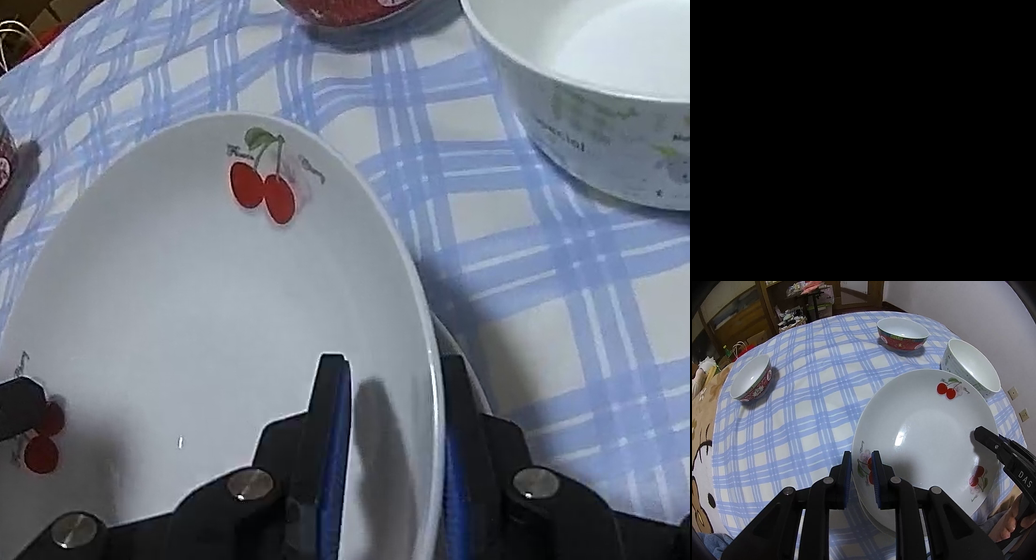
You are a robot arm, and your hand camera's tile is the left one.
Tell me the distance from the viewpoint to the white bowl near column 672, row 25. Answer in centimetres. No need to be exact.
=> 20
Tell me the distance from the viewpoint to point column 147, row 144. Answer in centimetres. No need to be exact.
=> 19
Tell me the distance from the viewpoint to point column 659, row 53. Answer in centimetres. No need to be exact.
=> 20
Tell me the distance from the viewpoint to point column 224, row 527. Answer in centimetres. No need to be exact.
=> 7
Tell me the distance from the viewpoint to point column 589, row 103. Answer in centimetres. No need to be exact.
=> 13
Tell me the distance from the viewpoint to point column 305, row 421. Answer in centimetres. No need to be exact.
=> 10
